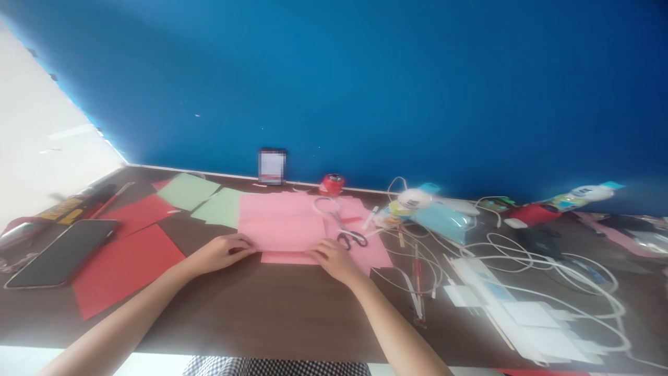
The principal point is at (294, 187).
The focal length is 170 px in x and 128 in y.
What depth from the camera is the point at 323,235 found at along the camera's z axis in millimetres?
411

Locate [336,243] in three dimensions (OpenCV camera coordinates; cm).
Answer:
(9.1, 16.1, 35.7)

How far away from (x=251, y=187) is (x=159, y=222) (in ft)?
0.84

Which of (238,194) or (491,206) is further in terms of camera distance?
(491,206)

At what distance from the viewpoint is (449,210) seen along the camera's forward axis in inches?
21.07

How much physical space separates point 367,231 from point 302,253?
0.20m

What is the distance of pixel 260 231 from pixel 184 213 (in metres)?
0.21

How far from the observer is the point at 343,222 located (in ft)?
1.50

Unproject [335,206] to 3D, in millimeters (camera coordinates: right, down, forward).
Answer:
(127, 77, 505)

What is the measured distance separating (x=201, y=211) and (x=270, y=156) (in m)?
0.28

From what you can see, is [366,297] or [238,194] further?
[238,194]

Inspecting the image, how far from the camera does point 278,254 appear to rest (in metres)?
0.36

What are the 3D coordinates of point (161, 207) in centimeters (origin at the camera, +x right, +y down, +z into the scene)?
(-34.4, 6.7, 43.2)

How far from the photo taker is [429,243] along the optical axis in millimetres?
440

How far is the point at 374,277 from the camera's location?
359mm

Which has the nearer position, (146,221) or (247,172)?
(146,221)

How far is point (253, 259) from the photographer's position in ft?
1.17

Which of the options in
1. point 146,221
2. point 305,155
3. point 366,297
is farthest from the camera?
point 305,155

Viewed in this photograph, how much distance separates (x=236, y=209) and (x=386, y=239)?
413 millimetres

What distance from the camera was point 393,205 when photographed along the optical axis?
41.1cm

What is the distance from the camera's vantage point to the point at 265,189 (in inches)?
21.37

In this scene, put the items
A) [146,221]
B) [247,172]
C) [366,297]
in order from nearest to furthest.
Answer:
1. [366,297]
2. [146,221]
3. [247,172]

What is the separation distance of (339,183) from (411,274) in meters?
0.33
